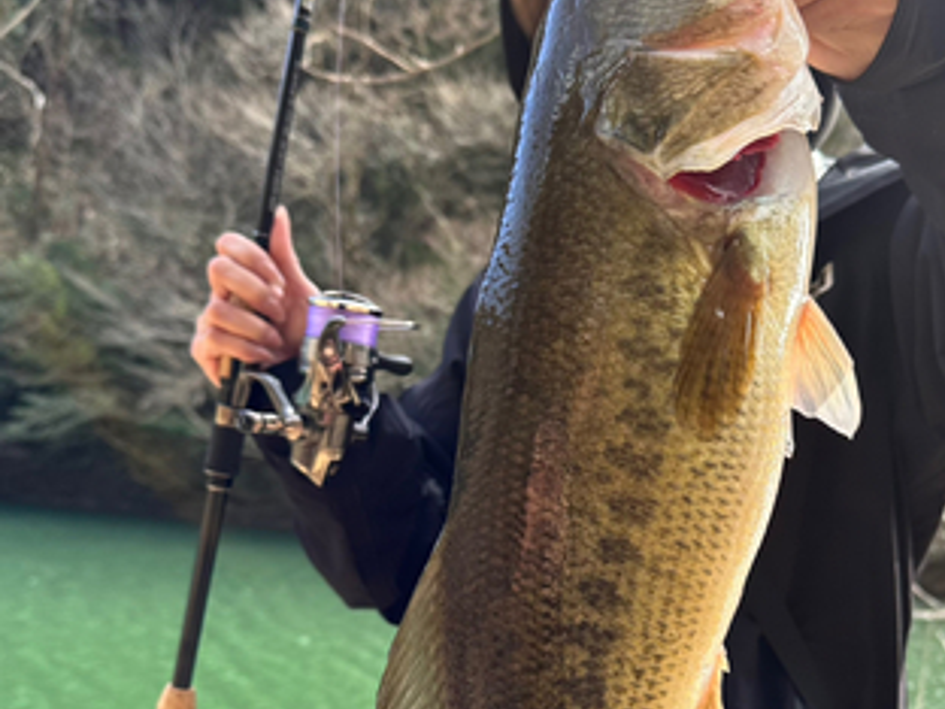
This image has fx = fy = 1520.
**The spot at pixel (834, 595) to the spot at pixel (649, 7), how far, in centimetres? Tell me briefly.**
About 33.8 centimetres.

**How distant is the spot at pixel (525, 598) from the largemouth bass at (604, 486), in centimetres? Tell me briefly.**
5.7 centimetres or so.

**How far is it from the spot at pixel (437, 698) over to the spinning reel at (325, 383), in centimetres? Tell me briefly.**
Approximately 23.4 centimetres.

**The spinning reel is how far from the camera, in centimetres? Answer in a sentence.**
That's 81.7 centimetres.

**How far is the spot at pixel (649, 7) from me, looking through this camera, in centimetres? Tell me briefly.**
Around 61.5 centimetres.

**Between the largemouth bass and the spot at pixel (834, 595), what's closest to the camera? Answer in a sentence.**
The largemouth bass is closer.

